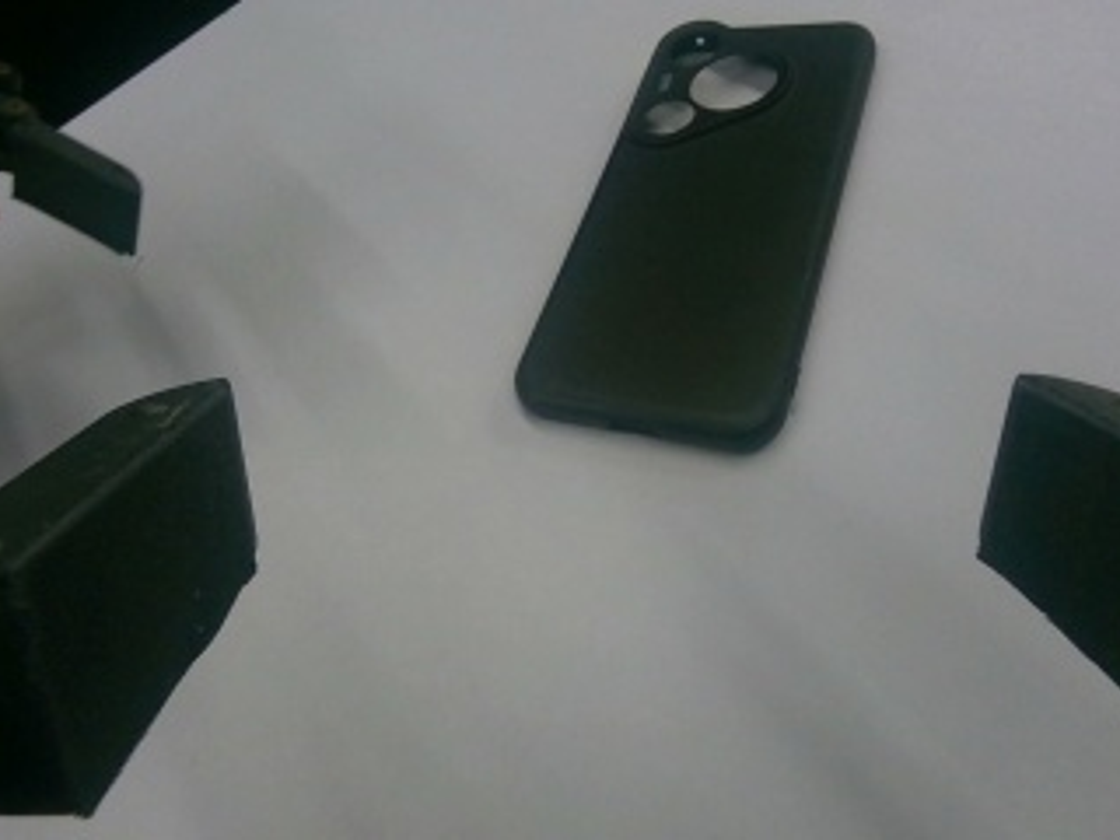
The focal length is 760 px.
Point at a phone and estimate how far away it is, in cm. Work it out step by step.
Location: (698, 236)
Endpoints: (592, 195), (827, 253)
Apparent span = sqrt((827 - 592)**2 + (253 - 195)**2) = 242 px
Real span ~ 7.7 cm
Distance from the camera = focal length * real span / apparent span = 760 * 7.7 / 242 = 24.2 cm
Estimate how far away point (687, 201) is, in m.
0.234
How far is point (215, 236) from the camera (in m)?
0.318
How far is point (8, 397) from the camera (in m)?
0.302
